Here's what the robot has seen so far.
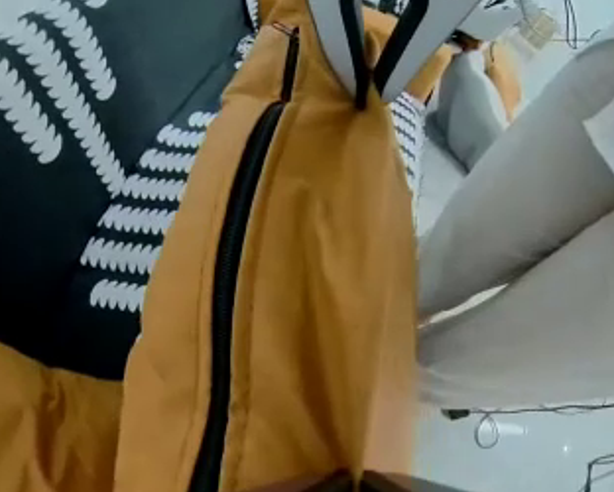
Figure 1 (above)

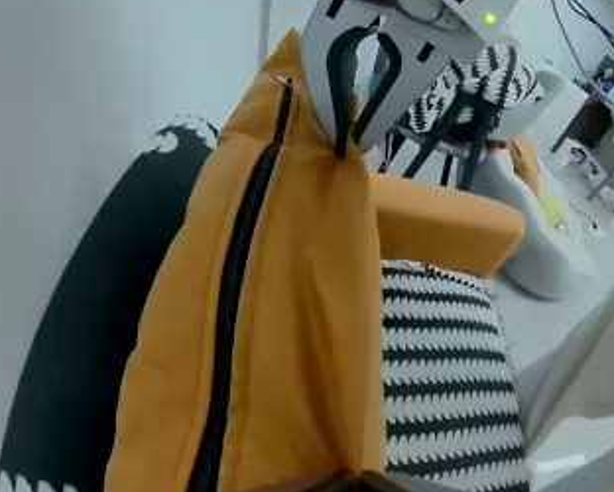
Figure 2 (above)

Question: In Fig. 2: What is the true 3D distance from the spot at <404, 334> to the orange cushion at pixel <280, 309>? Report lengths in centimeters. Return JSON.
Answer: {"value_cm": 42.0}

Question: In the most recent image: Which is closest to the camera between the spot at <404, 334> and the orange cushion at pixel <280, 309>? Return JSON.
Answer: {"value": "orange cushion at pixel <280, 309>"}

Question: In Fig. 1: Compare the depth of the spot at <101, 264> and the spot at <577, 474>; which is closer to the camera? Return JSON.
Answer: {"value": "spot at <101, 264>"}

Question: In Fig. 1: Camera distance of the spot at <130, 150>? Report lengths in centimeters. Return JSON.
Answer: {"value_cm": 50.5}

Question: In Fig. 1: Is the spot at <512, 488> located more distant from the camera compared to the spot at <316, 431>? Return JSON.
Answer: {"value": true}

